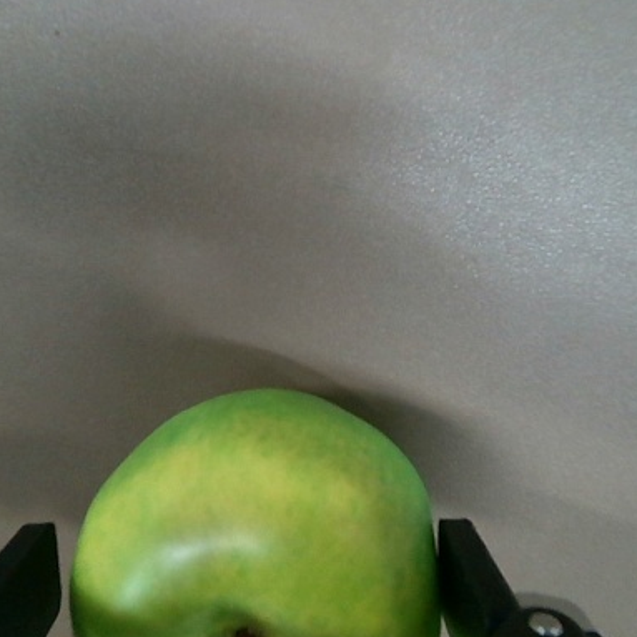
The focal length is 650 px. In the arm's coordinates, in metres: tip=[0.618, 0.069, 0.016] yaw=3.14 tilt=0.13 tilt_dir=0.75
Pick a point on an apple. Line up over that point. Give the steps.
Apple: pixel (256, 548)
Spot straight below the gripper: (247, 533)
Error right in the picture ≈ 0.009 m
Error up in the picture ≈ 0.024 m (measured parallel to the ground, though from here the point appears below the landing spot)
Picture right, in the arm's axes = (cos(yaw), sin(yaw)) = (cos(3.14), sin(3.14)) = (-1.000, 0.002)
Picture up, in the arm's axes = (-sin(yaw), cos(yaw)) = (-0.002, -1.000)
Move = error right · picture right + error up · picture up = 0.009 · (-1.000, 0.002) + 0.024 · (-0.002, -1.000) = (-0.009, -0.024) m
Target = tip + move = (0.618, 0.069) + (-0.009, -0.024) = (0.609, 0.045) m
Distance to move = √((-0.009)² + (-0.024)²) = 0.026 m
Lined up already (within 0.02 m)? 0.026 ≥ 0.02, so no
